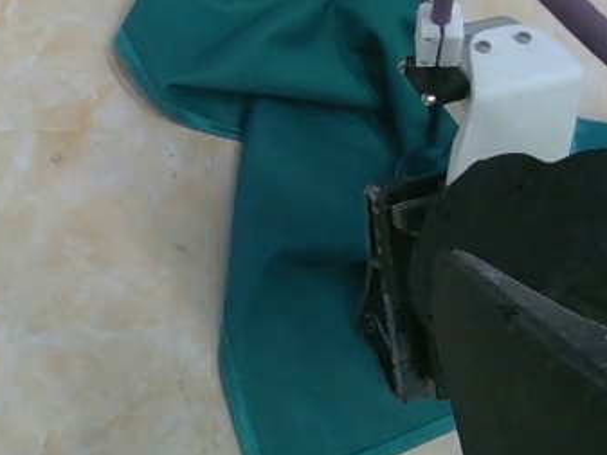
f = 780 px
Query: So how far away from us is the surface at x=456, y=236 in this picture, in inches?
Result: Approx. 9.1 inches.
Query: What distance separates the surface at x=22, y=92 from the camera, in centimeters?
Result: Approx. 42.6 centimeters.
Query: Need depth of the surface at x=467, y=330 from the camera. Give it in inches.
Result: Approx. 5.3 inches.
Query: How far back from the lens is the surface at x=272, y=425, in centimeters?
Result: Approx. 41.3 centimeters.
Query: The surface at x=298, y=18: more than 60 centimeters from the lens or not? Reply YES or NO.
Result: NO.
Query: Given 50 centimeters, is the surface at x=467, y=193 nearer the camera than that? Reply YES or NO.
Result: YES.
